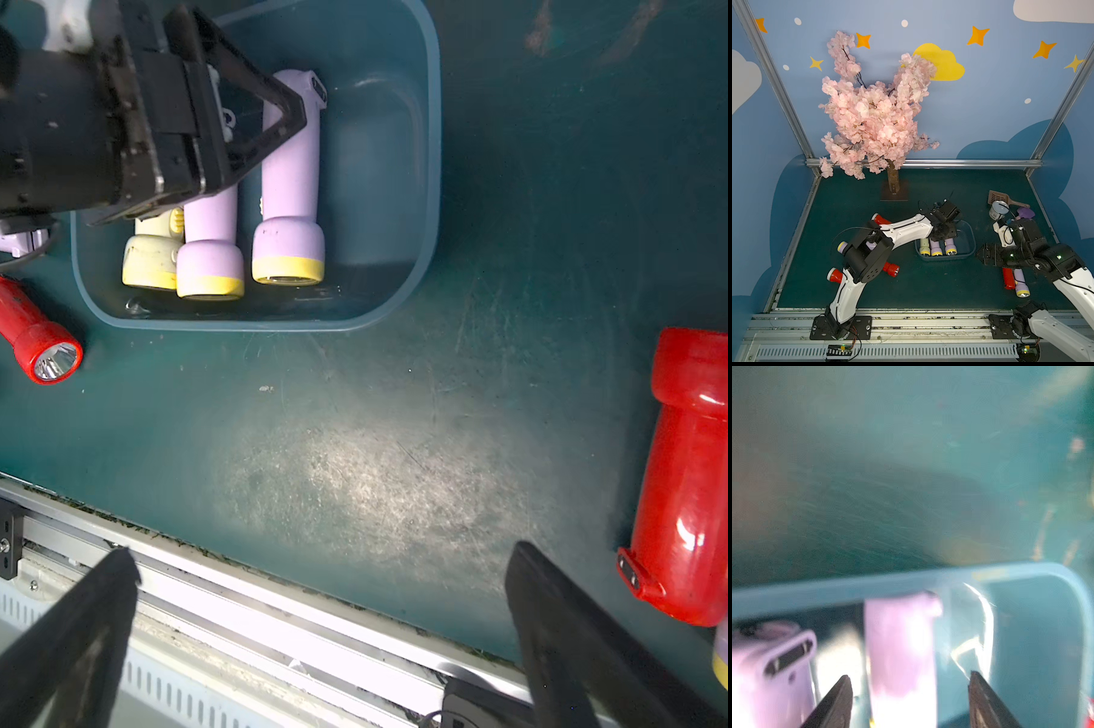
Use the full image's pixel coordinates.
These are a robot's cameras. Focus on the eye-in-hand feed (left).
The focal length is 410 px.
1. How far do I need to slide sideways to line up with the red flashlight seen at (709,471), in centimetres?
17.1 cm to the right
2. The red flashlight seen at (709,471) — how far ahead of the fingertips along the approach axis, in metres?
0.072 m
